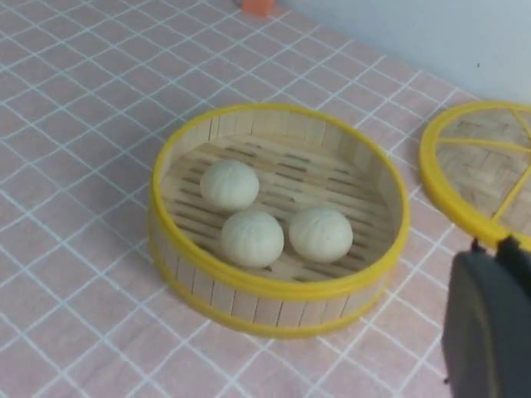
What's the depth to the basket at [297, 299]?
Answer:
About 0.528 m.
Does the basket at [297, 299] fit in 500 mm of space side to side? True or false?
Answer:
True.
